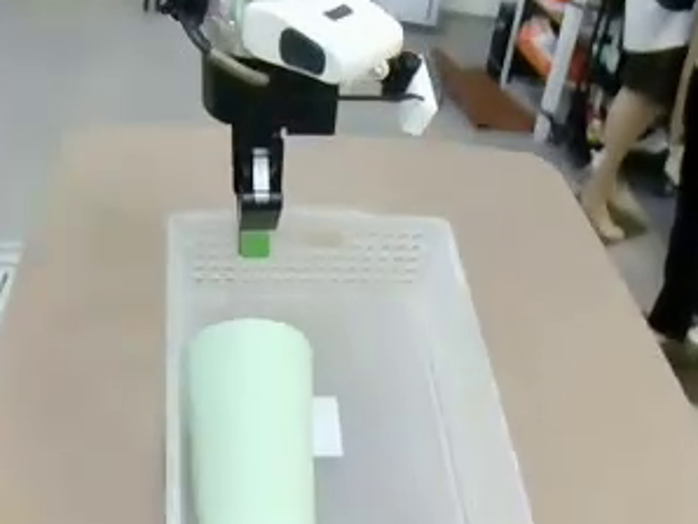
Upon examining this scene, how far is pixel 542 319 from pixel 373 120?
233.3 cm

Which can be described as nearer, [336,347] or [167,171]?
[336,347]

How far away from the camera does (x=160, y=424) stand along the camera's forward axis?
598 millimetres

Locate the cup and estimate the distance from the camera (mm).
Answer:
[251,436], 477 mm

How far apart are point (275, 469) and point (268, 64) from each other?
0.233 meters

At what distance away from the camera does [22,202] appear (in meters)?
2.295

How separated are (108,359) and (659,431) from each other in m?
0.450

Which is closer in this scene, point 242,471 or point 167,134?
point 242,471

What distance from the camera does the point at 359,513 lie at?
55.5 centimetres

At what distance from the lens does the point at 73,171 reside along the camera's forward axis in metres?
0.876

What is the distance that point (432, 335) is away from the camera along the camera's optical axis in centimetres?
68.0

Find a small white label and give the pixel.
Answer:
[326, 426]

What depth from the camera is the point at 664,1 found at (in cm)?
195.0

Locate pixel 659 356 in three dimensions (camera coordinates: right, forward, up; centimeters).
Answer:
(28.6, 74.7, -8.0)

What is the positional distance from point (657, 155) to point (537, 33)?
25.90 inches

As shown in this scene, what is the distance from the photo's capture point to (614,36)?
281.2 centimetres

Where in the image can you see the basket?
(478,447)

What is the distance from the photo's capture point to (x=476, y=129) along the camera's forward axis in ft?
10.199

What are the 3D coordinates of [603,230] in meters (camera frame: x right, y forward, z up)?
(0.799, 2.619, 0.115)
